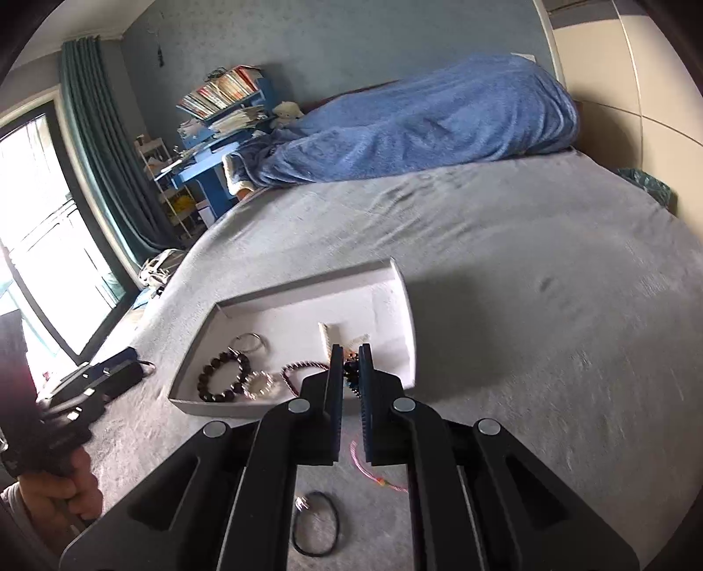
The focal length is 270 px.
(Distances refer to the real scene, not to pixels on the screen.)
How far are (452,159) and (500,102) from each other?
276 mm

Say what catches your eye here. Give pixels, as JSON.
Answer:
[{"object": "dark red beaded strand", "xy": [303, 369]}, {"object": "thin ring-shaped hoop", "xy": [251, 341]}, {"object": "black bead bracelet", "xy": [218, 380]}]

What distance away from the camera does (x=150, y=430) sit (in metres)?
0.264

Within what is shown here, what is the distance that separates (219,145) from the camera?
125.7 centimetres

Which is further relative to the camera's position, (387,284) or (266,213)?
(266,213)

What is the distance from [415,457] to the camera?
0.187ft

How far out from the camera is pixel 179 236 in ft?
6.298

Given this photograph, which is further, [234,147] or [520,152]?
[234,147]

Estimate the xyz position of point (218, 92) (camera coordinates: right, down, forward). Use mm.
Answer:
(-835, -1259, 1253)

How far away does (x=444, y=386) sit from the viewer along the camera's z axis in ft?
0.739

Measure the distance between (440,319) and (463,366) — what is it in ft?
0.227

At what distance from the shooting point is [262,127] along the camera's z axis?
4.281 ft

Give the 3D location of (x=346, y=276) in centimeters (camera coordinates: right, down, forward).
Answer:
(-0.3, -1.6, 36.4)

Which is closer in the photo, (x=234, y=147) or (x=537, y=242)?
(x=537, y=242)

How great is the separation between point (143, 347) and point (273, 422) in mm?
526

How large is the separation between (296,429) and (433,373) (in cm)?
20.0

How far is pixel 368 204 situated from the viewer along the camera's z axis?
0.620 metres

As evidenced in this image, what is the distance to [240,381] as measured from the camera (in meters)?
0.290
